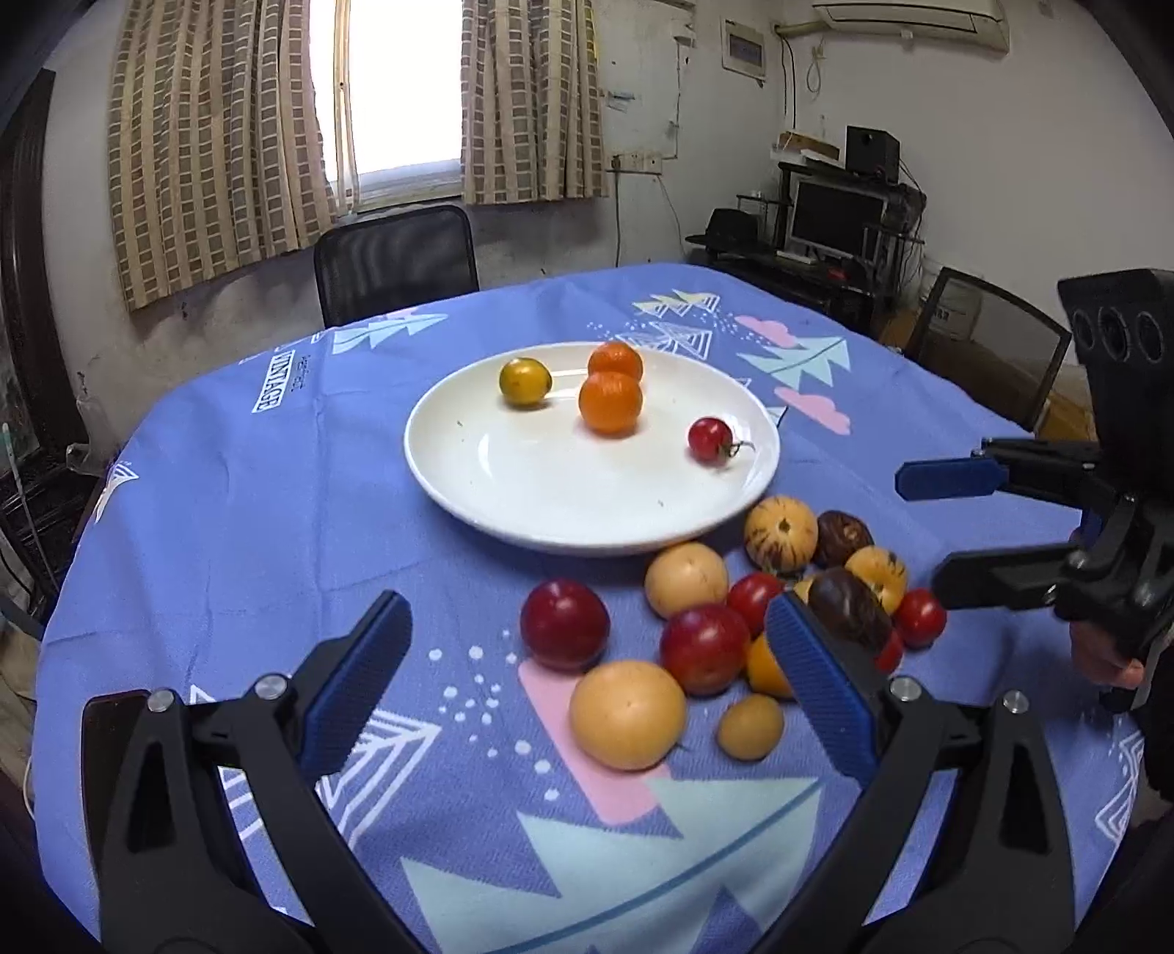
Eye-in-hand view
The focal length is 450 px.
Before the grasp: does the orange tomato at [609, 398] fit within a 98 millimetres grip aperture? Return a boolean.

true

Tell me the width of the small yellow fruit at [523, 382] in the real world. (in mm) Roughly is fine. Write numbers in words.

forty-two millimetres

